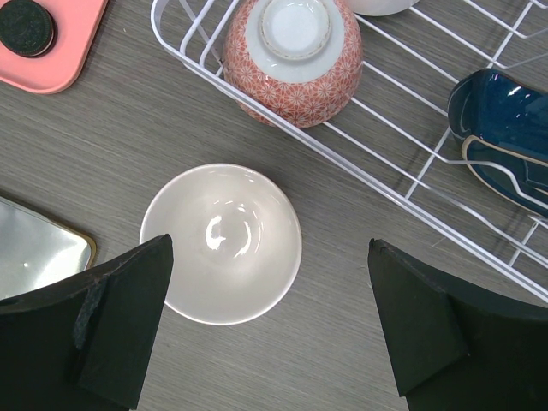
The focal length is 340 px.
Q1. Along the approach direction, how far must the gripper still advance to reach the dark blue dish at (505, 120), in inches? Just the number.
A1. 3.1

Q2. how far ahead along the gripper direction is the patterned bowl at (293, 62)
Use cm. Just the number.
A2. 14.1

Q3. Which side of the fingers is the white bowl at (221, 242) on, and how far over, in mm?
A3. left: 45

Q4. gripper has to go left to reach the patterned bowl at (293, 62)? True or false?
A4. False.

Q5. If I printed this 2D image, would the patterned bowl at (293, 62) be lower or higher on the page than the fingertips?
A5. Higher.

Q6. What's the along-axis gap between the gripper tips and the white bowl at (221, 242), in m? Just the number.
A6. 0.082

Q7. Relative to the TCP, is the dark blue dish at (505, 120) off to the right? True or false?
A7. True.

